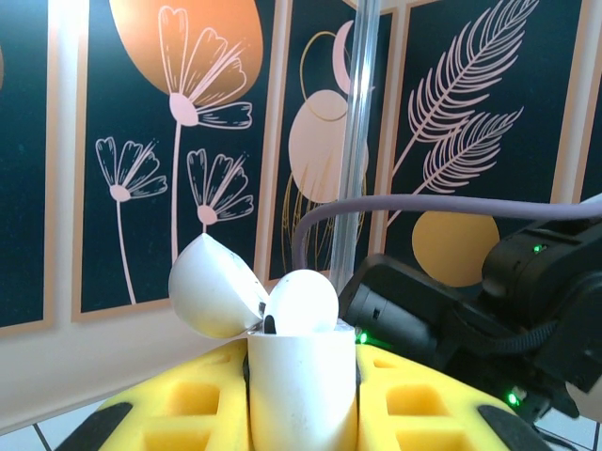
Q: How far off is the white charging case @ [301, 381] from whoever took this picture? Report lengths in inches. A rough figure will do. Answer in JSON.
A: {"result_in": 3}
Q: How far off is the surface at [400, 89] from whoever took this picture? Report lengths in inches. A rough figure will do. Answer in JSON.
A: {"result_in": 32}
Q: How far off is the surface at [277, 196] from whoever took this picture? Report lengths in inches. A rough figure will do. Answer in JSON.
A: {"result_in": 29}
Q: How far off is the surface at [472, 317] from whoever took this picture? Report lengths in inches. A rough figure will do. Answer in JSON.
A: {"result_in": 8}
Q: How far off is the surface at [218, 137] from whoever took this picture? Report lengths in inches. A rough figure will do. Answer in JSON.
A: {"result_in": 25}
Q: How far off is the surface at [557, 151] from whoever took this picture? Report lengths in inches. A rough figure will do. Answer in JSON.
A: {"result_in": 25}
